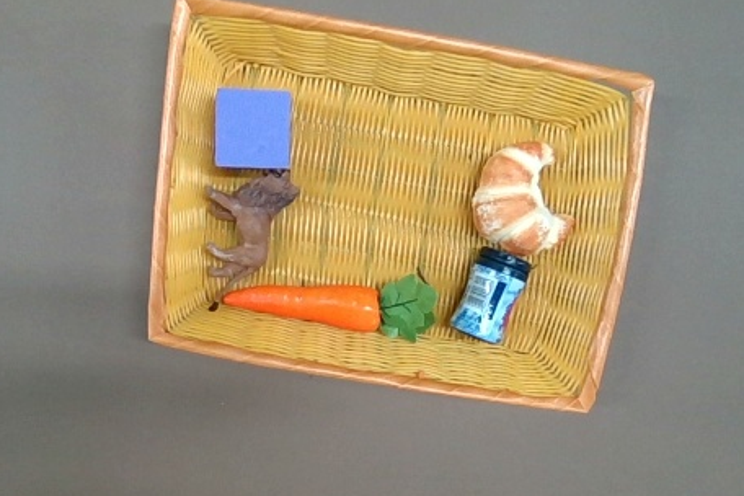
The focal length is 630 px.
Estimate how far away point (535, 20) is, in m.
0.560
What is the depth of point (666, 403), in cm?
61.1
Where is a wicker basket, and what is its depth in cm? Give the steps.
Pixel: (402, 111)
Endpoints: (158, 168), (628, 245)
Apparent span = √((628 − 158)² + (245 − 168)²) = 476 px
Physical span ≈ 39.3 cm
Distance from the camera = focal length × physical span / apparent span = 630 × 39.3 / 476 = 52.0 cm
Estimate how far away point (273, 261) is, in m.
0.584
